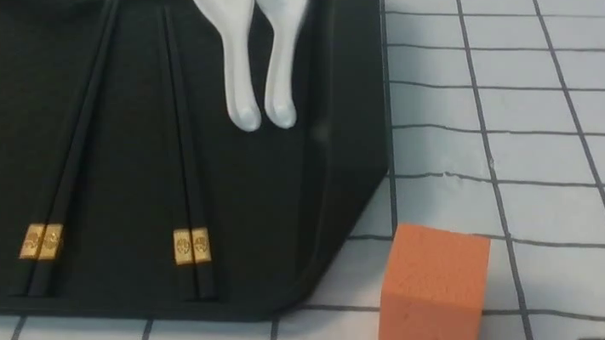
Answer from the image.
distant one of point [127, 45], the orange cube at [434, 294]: Point [127, 45].
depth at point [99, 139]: 353 mm.
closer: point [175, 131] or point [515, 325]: Point [515, 325].
